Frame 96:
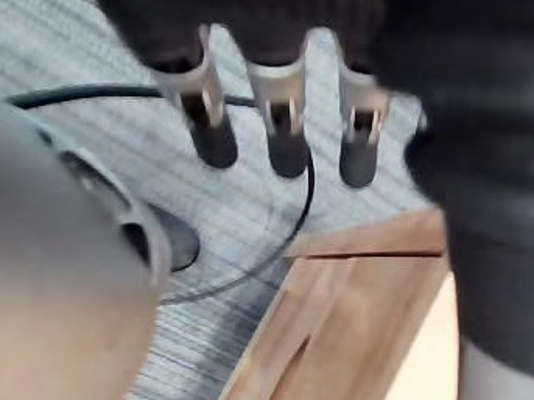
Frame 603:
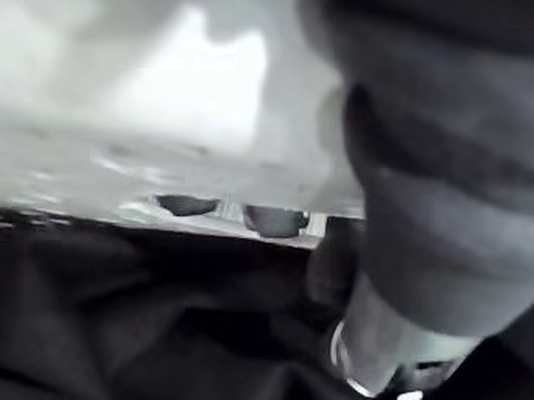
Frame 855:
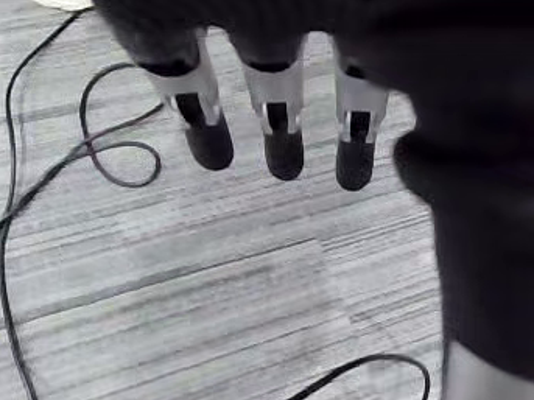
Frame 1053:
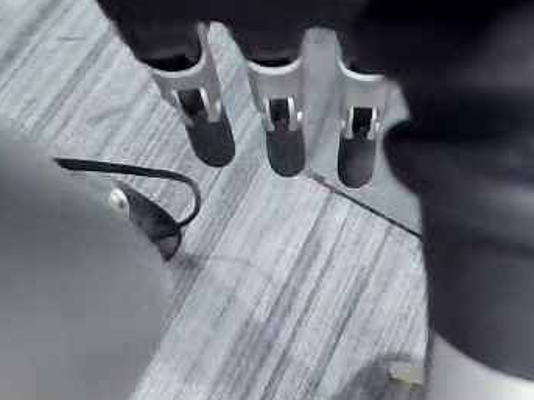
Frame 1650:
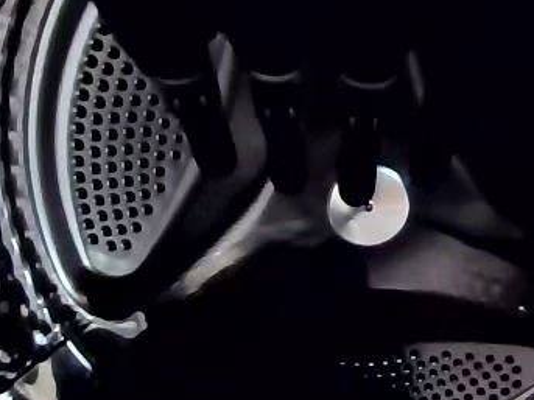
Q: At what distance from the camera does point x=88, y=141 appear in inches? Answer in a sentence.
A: In this image, the depth of point x=88, y=141 is roughly 16.5 in.
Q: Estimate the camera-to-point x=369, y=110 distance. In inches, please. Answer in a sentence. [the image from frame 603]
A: Point x=369, y=110 has a depth from the camera of 2.2 in.
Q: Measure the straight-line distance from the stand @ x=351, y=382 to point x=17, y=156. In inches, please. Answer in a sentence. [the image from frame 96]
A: The actual distance between the stand @ x=351, y=382 and point x=17, y=156 is close to 6.4 in.
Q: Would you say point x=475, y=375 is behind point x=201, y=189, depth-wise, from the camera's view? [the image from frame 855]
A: no
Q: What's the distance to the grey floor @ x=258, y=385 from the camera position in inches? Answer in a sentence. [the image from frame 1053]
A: The range from the camera to the grey floor @ x=258, y=385 is 22.5 in.
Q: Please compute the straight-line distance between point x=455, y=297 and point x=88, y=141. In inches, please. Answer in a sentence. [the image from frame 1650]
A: Point x=455, y=297 and point x=88, y=141 are 13.7 in apart.
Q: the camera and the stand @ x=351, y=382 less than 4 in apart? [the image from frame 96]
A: no
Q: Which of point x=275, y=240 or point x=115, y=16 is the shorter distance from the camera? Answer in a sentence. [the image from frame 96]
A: Of point x=115, y=16 and point x=275, y=240, the one nearer the lens is point x=115, y=16.
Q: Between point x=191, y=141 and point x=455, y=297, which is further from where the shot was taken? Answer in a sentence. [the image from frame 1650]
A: As for point x=455, y=297 and point x=191, y=141, the farther away is point x=455, y=297.
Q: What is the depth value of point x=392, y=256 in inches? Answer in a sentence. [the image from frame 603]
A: The distance from the camera to point x=392, y=256 is 2.5 in.
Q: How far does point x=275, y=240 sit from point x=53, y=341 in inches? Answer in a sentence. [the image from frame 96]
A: The 3D distance between point x=53, y=341 and point x=275, y=240 comes to 19.3 in.
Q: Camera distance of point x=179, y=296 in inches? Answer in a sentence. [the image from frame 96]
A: The estimated depth of point x=179, y=296 from the camera is 23.1 in.
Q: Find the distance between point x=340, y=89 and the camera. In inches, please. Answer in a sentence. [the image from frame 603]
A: Along the camera's viewing axis, point x=340, y=89 is 2.5 in out.
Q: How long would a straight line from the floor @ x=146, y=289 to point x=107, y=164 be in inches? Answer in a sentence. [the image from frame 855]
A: The straight-line distance between the floor @ x=146, y=289 and point x=107, y=164 is 7.4 in.
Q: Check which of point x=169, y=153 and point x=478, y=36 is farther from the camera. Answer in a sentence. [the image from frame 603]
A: Ranking point x=169, y=153 and point x=478, y=36 by depth, the farther comes out as point x=169, y=153.
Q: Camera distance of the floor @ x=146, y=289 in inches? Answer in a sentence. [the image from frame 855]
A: The camera is separated from the floor @ x=146, y=289 by 23.8 in.
